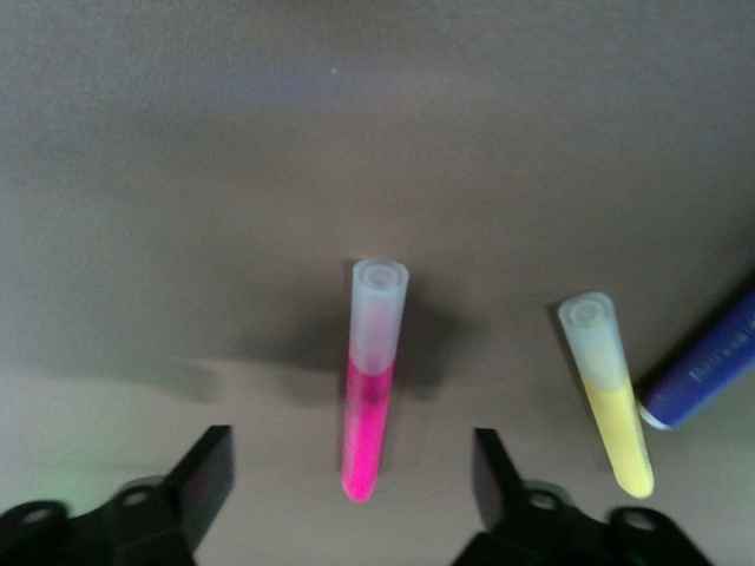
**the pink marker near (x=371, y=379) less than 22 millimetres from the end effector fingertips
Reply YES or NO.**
NO.

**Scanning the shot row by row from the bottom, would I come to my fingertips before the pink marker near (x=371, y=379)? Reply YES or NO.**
YES.

